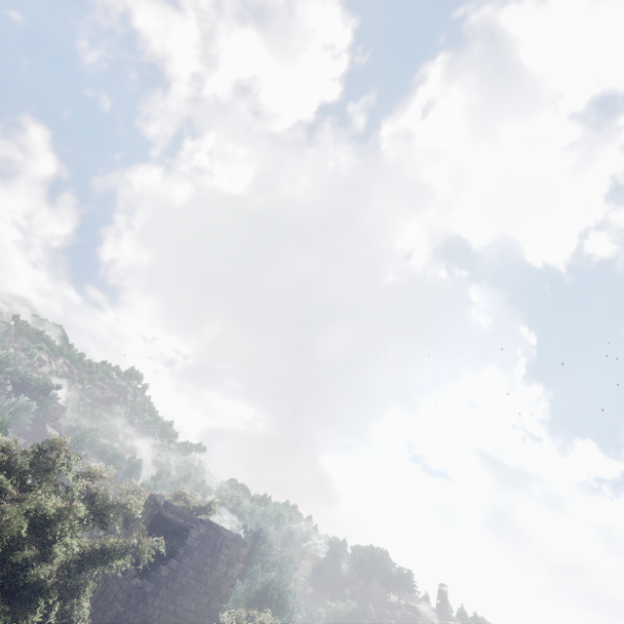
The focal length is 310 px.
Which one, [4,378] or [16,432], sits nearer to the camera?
[4,378]

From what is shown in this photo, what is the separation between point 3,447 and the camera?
32.9 feet

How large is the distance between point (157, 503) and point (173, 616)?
20.7 ft

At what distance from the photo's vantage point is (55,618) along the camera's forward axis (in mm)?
10734

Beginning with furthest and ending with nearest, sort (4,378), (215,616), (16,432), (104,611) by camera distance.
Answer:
(16,432) → (4,378) → (215,616) → (104,611)

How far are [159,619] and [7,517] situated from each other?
15207 mm

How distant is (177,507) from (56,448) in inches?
601

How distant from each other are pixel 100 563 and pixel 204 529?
9674 millimetres

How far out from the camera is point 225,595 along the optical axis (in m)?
19.3

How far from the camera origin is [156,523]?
2269 cm

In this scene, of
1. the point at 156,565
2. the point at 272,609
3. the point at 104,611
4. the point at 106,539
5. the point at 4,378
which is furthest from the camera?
the point at 4,378

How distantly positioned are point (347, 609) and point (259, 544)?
4928 centimetres

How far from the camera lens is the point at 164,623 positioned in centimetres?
1703

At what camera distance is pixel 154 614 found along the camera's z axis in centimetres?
1688

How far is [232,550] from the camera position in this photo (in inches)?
803

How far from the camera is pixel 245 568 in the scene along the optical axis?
132 feet

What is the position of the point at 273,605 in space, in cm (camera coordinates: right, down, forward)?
(-361, 2757, 2927)

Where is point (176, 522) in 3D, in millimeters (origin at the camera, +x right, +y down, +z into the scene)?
(-8379, 13037, 19359)

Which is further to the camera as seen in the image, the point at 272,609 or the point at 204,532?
the point at 272,609

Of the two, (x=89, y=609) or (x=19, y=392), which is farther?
(x=19, y=392)

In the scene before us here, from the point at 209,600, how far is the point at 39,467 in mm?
14515

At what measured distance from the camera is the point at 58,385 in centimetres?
7656

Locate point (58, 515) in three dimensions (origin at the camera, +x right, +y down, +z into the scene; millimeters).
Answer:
(-7975, 6383, 9797)
